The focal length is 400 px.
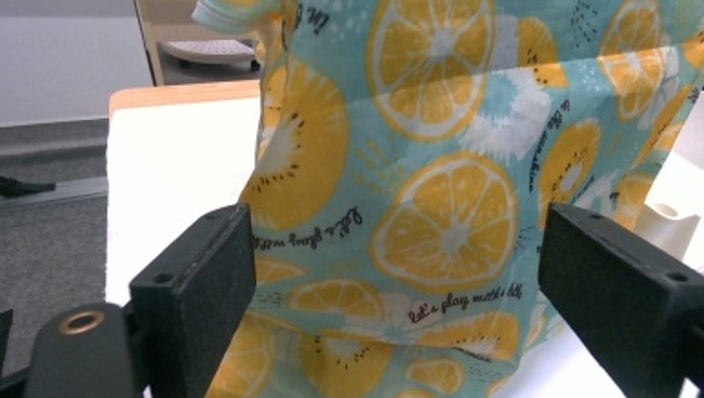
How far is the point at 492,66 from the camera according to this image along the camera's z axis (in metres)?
0.12

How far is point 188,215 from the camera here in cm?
32.3

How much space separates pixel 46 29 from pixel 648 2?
4.927 ft

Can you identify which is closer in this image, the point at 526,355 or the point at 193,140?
the point at 526,355

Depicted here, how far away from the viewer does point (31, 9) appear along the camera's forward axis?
44.61 inches

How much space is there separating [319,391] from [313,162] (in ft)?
0.38

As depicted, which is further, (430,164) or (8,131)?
(8,131)

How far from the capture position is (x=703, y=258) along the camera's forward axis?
1.099 ft

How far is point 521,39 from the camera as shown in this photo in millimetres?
126

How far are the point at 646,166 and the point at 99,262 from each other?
1156 mm

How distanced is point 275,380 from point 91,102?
59.21 inches

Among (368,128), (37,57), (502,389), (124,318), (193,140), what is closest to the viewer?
(124,318)

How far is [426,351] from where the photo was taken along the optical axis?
7.12 inches

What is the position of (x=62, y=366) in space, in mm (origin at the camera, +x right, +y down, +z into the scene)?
(-41, 24, 56)

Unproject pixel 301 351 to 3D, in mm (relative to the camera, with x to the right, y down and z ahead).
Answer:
(-22, 67, 172)

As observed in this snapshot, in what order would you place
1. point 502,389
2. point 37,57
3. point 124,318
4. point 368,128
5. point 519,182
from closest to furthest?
point 124,318, point 368,128, point 519,182, point 502,389, point 37,57

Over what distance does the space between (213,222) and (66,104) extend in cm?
156.3

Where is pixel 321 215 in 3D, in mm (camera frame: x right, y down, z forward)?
(-9, 5, 118)

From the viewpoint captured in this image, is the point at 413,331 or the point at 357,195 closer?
the point at 357,195

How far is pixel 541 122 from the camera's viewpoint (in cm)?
13.2

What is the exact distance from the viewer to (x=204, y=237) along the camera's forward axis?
0.270ft

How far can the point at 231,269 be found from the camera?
88 mm

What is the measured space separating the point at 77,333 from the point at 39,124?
5.316 feet
